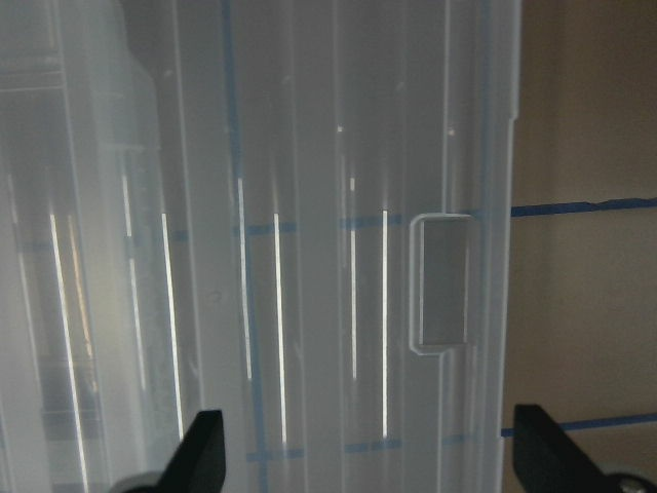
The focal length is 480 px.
Prompt: Guess how far the spot at pixel (58, 149) is from the lens. Round it. Spell it out.
Response: forty-two centimetres

Prompt: Give me the depth of the spot at pixel (601, 303). Round it. Spell it out.
Response: forty-nine centimetres

Prompt: Calculate the distance from the spot at pixel (632, 422) to the spot at pixel (596, 235). Round it. Spell it out.
Response: twenty-two centimetres

